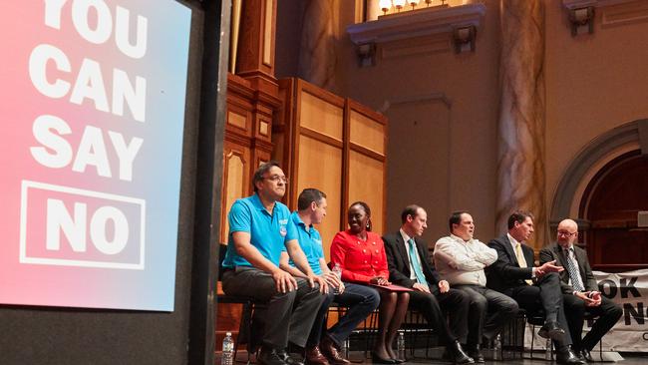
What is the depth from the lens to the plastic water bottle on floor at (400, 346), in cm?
565.6
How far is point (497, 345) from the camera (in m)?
6.06
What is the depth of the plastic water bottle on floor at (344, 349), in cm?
531.6
